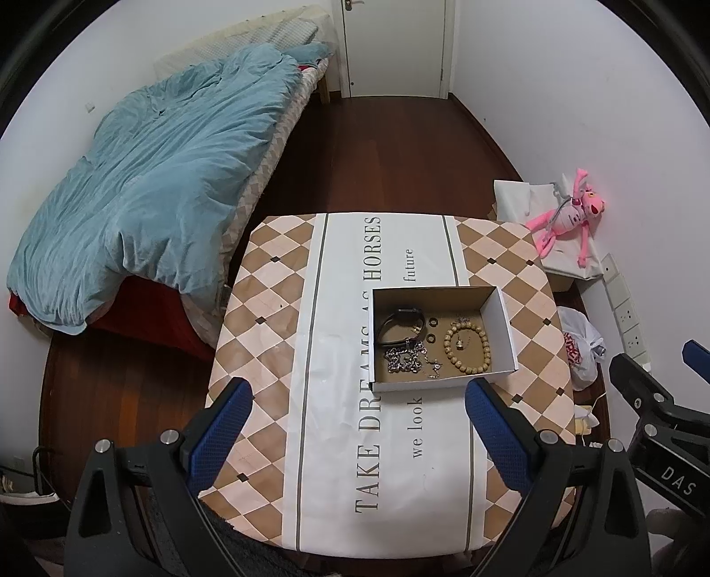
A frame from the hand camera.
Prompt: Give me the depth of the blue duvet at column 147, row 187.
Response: 0.368 metres

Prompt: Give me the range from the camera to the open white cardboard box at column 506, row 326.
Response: 0.309 metres

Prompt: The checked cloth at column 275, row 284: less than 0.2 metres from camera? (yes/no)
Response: no

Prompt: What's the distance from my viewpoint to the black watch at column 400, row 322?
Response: 0.394 metres

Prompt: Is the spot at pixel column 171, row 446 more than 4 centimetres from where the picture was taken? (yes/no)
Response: yes

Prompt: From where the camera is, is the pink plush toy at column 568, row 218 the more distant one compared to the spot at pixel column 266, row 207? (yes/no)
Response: no

